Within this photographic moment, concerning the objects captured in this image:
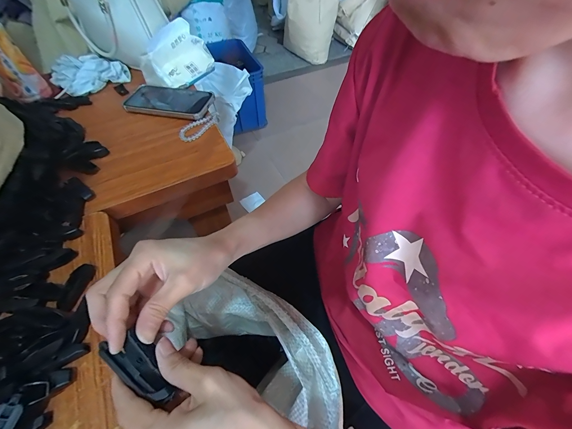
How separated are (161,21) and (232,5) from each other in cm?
108.6

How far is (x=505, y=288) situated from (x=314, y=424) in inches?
11.08

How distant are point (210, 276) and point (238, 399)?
9.9 centimetres

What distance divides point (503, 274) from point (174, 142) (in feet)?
1.576

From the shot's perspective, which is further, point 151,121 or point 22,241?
point 151,121

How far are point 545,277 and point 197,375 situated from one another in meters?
0.219

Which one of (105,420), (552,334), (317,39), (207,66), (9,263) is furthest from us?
(317,39)

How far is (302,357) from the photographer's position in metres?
0.333

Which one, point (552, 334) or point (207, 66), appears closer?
point (552, 334)

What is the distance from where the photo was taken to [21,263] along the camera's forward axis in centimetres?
31.8

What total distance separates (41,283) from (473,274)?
41.8cm

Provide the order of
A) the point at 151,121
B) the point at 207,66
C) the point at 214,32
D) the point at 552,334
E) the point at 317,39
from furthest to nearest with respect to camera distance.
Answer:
the point at 317,39 > the point at 214,32 > the point at 207,66 > the point at 151,121 > the point at 552,334

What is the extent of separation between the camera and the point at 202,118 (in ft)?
1.616

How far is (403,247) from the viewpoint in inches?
8.04

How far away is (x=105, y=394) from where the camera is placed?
9.91 inches

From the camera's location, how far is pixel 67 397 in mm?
251

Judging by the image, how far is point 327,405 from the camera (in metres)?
0.326

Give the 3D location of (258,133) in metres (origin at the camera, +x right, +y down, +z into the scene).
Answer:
(-0.145, -0.420, 1.370)

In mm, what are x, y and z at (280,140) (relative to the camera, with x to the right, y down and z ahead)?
(-30, -398, 1412)

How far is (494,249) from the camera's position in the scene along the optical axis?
14.2 cm

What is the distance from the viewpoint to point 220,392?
18.2cm

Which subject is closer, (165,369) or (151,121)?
(165,369)

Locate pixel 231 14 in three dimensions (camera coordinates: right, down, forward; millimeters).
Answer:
(-293, -1081, 1427)
